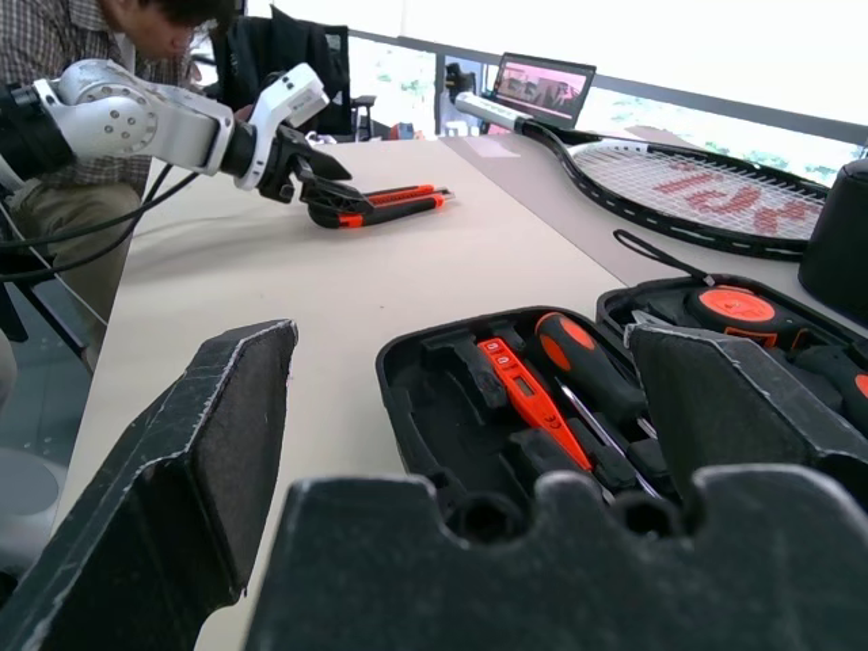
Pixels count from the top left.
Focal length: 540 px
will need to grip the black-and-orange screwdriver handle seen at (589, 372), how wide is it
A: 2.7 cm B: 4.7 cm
A
